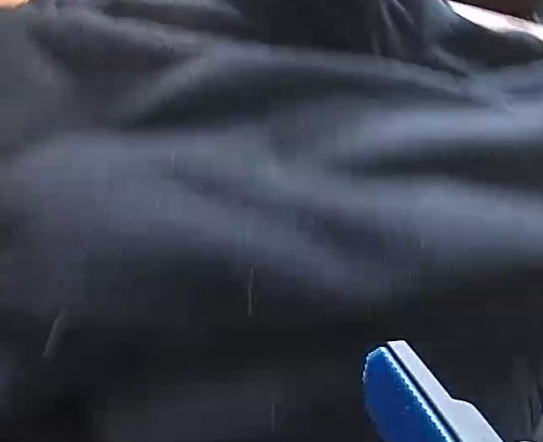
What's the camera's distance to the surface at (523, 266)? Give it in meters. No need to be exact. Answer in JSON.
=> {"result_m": 0.21}
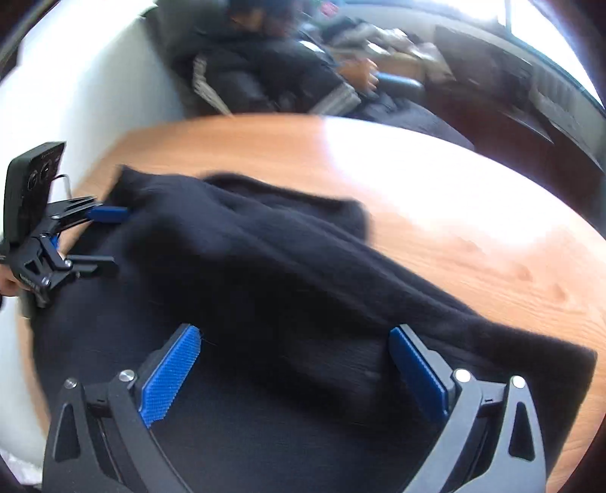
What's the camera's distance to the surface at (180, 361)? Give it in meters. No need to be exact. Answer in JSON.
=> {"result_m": 0.09}
